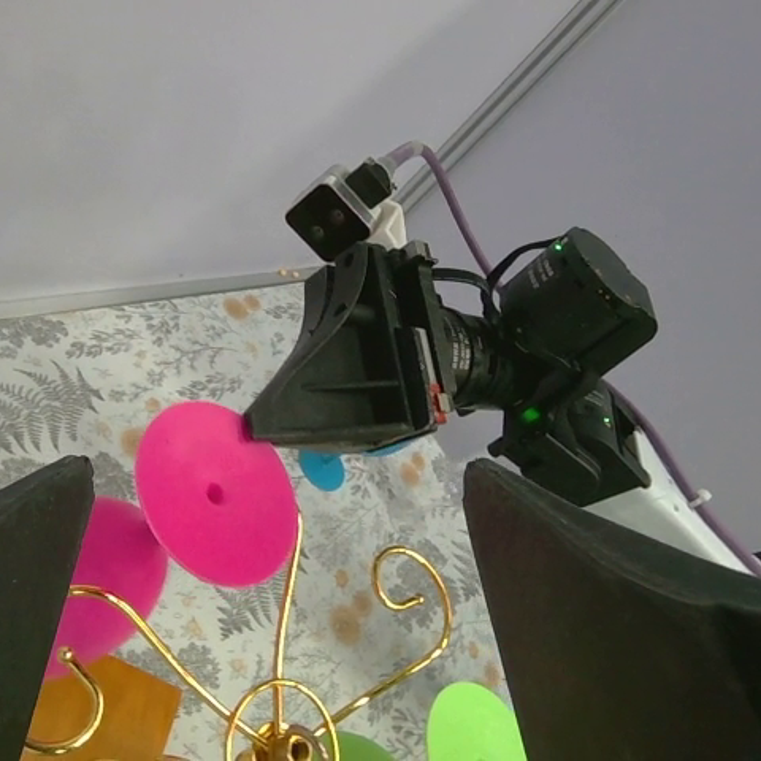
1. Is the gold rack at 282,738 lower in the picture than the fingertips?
Yes.
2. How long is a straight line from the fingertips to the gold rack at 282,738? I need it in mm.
About 162 mm straight-line.
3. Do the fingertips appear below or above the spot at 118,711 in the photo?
In the photo, the fingertips are above the spot at 118,711.
